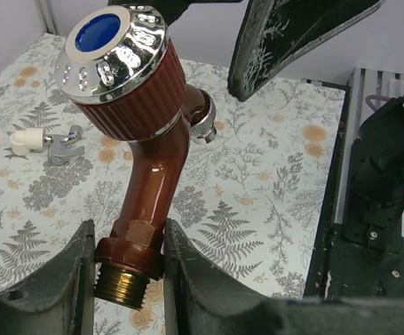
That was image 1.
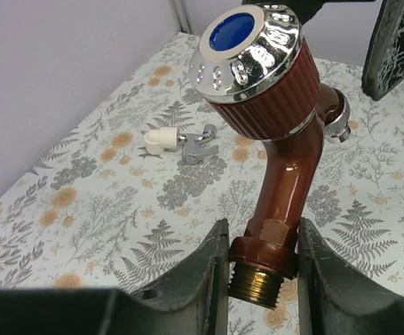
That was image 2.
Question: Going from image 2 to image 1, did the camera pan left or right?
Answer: Right.

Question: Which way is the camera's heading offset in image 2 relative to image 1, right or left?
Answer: Left.

